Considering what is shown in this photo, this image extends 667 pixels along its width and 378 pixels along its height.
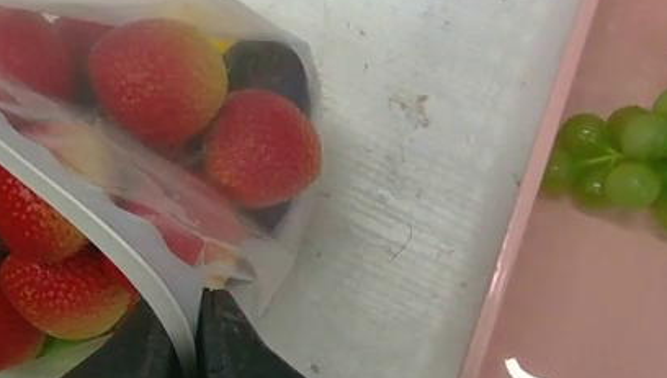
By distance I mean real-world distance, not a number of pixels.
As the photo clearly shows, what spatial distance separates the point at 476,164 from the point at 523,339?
0.258 ft

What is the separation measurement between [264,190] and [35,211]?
0.228ft

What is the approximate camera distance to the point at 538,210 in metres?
0.330

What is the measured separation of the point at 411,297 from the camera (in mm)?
327

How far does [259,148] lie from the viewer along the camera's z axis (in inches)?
8.41

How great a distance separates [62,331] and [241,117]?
0.086m

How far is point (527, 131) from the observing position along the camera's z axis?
337 millimetres

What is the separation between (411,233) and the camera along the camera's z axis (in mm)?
332

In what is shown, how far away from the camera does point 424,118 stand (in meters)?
0.340

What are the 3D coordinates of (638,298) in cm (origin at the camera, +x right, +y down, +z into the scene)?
(12.5, 4.6, 32.1)

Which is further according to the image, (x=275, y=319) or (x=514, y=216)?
(x=275, y=319)

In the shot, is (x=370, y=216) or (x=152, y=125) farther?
(x=370, y=216)

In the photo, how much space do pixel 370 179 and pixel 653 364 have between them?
5.45 inches

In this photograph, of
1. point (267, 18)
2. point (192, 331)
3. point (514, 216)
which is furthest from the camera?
point (267, 18)

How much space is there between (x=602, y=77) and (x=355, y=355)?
0.163 meters

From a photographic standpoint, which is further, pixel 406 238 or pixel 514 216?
pixel 406 238

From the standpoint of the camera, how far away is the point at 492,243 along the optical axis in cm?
32.9

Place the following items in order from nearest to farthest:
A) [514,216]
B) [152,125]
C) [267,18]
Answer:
1. [152,125]
2. [514,216]
3. [267,18]

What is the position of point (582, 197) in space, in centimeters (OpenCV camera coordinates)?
(10.1, 0.4, 31.8)

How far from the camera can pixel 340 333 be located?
0.326 metres

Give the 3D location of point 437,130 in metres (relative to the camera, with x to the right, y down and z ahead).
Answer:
(0.046, -0.027, 0.339)

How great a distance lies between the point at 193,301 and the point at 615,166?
0.777ft

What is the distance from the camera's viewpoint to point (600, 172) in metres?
0.311
